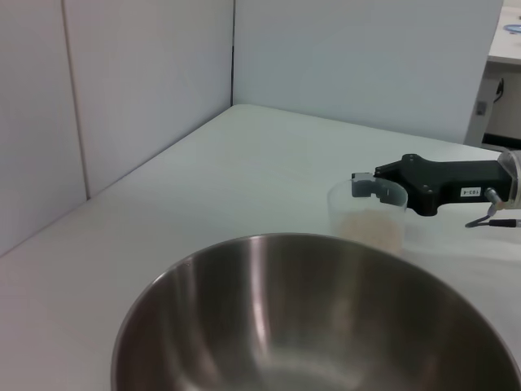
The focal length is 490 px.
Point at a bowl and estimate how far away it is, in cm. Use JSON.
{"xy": [309, 327], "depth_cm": 39.0}
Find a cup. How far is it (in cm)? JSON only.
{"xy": [368, 218], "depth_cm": 46.7}
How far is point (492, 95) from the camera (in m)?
1.62
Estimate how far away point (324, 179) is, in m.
0.65
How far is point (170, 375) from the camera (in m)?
0.33
